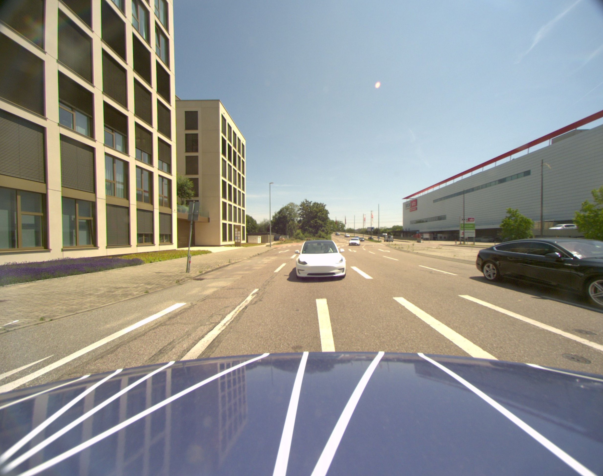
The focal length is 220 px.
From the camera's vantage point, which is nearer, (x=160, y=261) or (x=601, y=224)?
(x=160, y=261)

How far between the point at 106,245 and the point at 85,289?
9688mm

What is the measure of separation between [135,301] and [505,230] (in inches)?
1966

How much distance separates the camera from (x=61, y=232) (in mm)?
12918

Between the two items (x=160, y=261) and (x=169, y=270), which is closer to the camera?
(x=169, y=270)

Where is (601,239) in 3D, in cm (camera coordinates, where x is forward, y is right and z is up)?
(2433, 3385, -20)

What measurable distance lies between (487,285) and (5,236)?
20532 millimetres

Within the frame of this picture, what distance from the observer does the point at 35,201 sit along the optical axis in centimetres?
1246

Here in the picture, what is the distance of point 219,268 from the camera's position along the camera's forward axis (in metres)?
13.0

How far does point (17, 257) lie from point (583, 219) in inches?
1995

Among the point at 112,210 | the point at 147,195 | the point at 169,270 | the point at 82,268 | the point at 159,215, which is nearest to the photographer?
the point at 82,268

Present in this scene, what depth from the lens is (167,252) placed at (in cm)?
2015

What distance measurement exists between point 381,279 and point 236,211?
127 feet

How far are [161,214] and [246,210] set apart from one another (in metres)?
28.3

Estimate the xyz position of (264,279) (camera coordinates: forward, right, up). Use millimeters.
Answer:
(9344, -1528, -1739)

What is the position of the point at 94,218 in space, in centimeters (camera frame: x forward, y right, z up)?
(1499, -1356, 130)

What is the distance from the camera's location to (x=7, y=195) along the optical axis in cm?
1110

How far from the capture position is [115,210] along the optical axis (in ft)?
54.4

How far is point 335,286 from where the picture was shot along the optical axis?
7439mm

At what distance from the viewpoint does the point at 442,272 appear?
9.94 m

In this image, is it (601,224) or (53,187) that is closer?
(53,187)

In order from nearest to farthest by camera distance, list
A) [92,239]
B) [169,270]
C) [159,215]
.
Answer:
[169,270], [92,239], [159,215]

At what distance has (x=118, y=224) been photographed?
16842 mm
